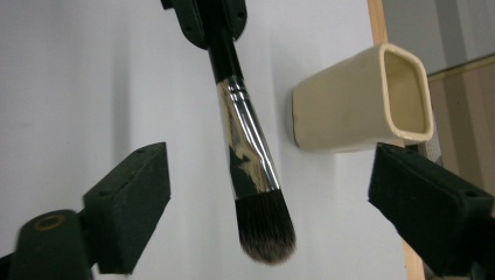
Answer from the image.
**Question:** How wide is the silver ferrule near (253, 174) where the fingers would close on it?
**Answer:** 14 millimeters.

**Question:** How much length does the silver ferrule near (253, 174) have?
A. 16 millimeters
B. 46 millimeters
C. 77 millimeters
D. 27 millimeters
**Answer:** B

